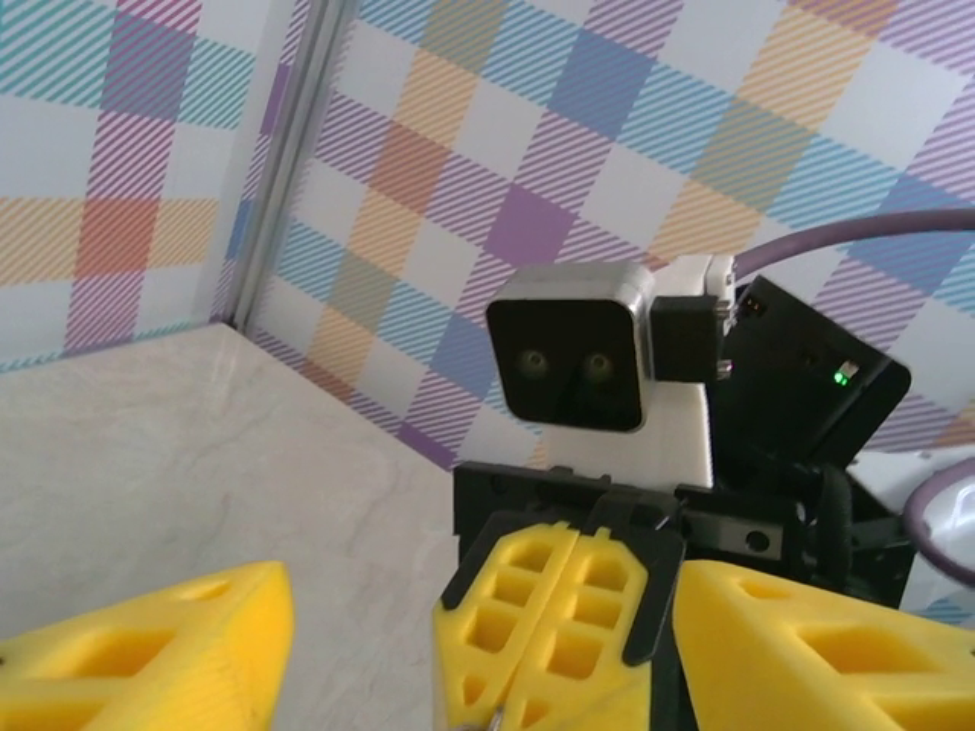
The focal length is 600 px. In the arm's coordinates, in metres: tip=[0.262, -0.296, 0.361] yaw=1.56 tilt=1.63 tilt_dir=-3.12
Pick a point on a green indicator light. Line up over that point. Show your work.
Green indicator light: at (840, 375)
Going straight down, the gripper lands: below the picture
Offset right in the picture ≈ 0.122 m
Offset up in the picture ≈ 0.120 m
Picture right, in the arm's axes = (cos(yaw), sin(yaw)) = (cos(1.56), sin(1.56)) = (0.011, 1.000)
Picture up, in the arm's axes = (-sin(yaw), cos(yaw)) = (-1.000, 0.011)
Move = offset right · picture right + offset up · picture up = 0.122 · (0.011, 1.000) + 0.120 · (-1.000, 0.011) = (-0.119, 0.123) m
Goal = tip + move = (0.262, -0.296) + (-0.119, 0.123) = (0.143, -0.173) m
Distance to move = √((-0.119)² + 0.123²) = 0.171 m
Lined up before the move (within 0.02 m)? 0.171 ≥ 0.02, so no
